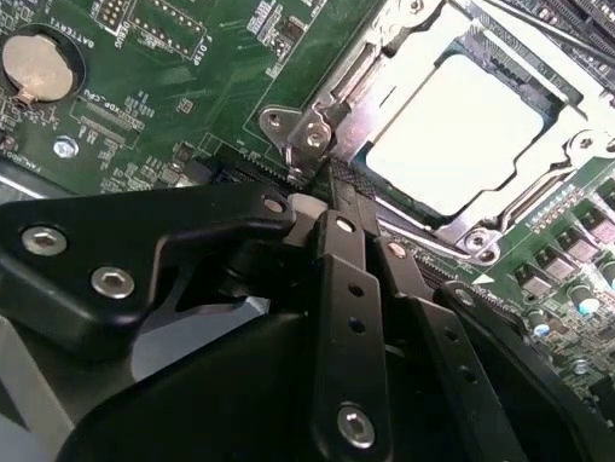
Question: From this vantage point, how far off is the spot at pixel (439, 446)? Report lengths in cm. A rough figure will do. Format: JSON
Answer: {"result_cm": 8}

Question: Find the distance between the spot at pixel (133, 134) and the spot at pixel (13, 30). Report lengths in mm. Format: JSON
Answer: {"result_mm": 43}

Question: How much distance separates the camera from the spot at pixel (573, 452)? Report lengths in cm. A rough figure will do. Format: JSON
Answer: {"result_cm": 9}

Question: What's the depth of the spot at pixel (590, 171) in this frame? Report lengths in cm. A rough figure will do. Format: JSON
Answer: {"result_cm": 16}

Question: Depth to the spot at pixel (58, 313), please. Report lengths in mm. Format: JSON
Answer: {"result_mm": 68}

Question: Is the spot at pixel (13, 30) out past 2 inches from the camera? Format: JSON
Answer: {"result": true}

